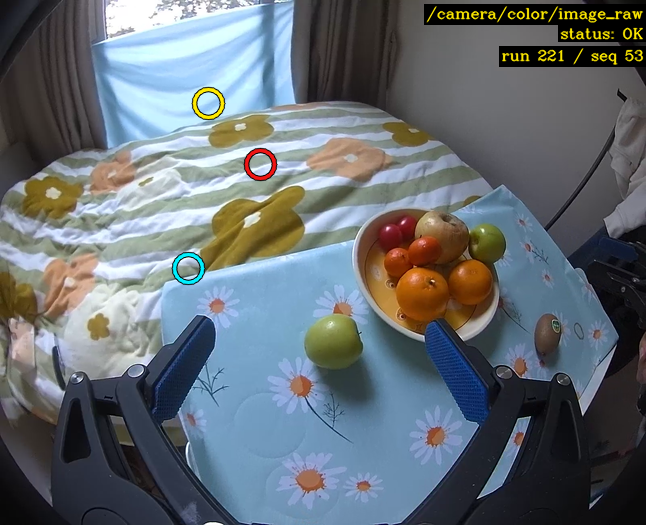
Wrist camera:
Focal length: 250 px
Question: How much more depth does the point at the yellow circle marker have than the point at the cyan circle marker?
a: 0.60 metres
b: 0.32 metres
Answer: a

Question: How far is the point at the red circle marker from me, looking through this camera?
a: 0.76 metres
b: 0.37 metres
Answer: a

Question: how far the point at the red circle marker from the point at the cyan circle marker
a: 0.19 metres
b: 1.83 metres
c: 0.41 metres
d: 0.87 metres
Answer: c

